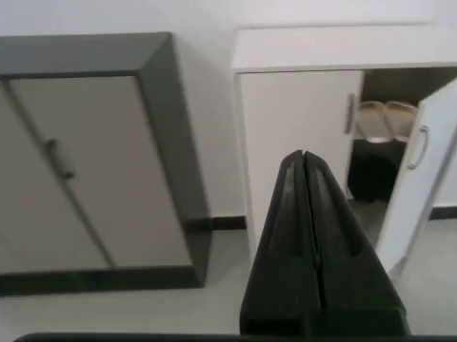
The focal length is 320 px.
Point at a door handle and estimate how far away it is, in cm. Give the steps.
Position in the image: (57, 156)
Edge pixels: (48, 141), (70, 179)
Size in pixels = √((70 - 48)² + (179 - 141)²) = 44 px
True size ≈ 10.0 cm
Depth = focal length × true size / size in pixels = 320 × 10.0 / 44 = 72.7 cm
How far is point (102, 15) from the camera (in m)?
0.77
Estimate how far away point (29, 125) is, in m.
0.65
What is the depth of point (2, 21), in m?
0.77
